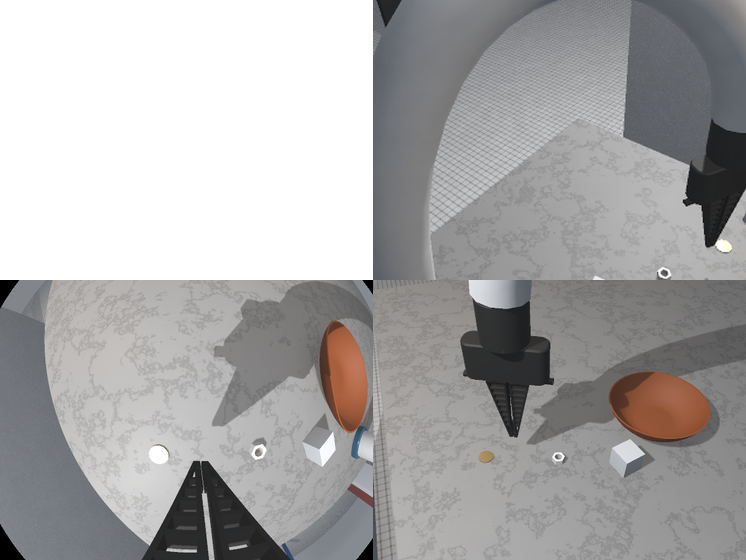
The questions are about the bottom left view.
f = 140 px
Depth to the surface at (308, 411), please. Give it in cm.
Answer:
14.8 centimetres
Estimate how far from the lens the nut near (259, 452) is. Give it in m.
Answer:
0.157 metres
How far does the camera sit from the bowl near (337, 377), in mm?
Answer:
129 millimetres
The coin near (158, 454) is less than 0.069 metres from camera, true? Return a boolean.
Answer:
false
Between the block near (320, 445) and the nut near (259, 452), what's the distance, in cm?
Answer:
9.4 centimetres
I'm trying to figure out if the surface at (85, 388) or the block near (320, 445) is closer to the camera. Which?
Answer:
the block near (320, 445)
